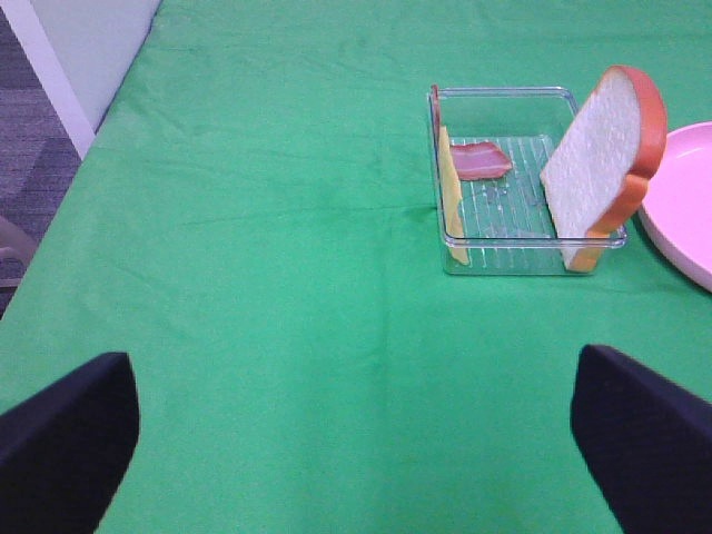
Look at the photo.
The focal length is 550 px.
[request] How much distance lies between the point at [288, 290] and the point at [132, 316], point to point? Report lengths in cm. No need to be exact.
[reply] Approximately 12 cm
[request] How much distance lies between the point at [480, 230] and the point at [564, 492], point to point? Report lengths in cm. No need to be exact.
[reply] Approximately 21 cm
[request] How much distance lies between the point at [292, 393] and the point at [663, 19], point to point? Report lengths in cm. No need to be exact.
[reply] Approximately 65 cm
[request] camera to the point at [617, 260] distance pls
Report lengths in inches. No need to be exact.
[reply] Approximately 18 in
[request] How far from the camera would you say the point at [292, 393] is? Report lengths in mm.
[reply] Approximately 379 mm
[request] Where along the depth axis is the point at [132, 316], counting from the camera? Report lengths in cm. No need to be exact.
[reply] Approximately 42 cm
